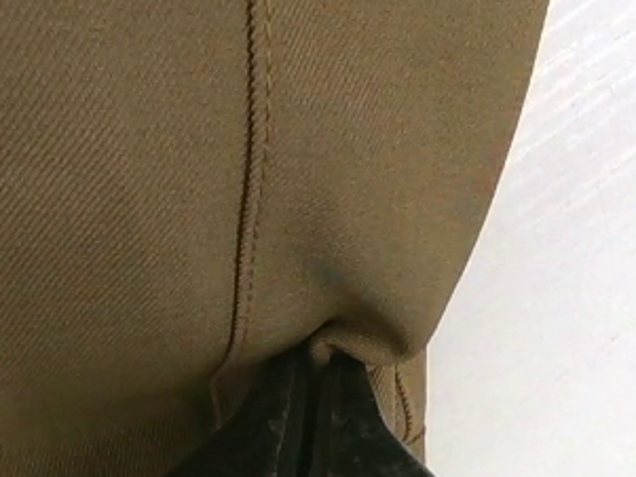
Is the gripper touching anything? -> Yes, its dark jaws appear to be pinching a fold of brown fabric.
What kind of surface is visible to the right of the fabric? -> A plain white surface
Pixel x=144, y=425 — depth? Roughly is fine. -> 15cm.
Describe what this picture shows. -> A close-up of brown twill fabric with a stitched seam, bunched at the tips of a dark gripper, with a white surface beside it.
